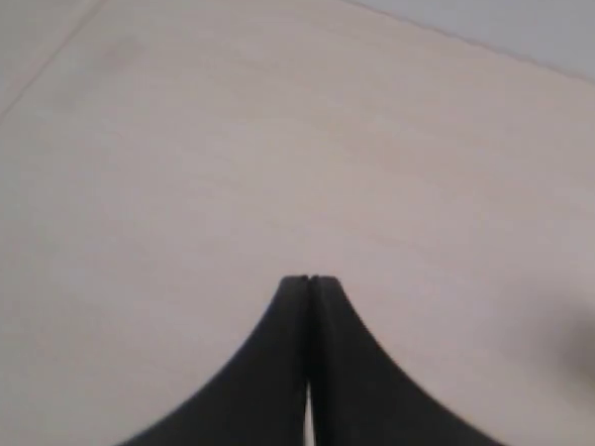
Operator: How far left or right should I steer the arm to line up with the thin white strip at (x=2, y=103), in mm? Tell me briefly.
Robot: About 261 mm left.
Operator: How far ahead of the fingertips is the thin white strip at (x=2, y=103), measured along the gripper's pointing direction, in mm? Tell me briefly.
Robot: Approx. 321 mm.
